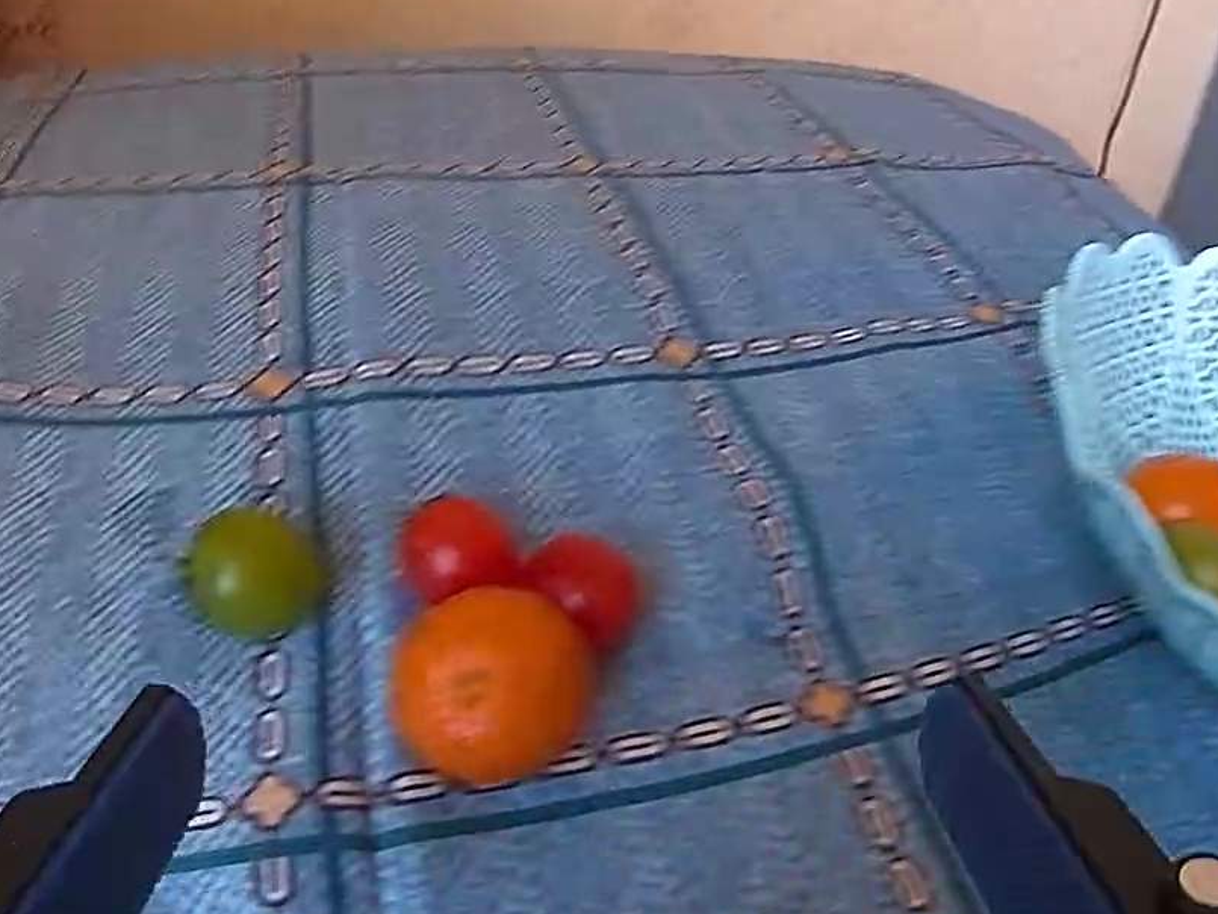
To bring the orange seen at 492,681 into the middle of the view after focusing on the green fruit seen at 256,572, should I tell the operator to pan right or left?
right
If the image were flipped so that left becomes right, which side of the green fruit seen at 256,572 would the green tomato seen at 1197,551 be on, left or right?
left
If someone looks at this photo as it is, which side, left or right, should they search for the pale blue lattice basket seen at 1164,353?
right
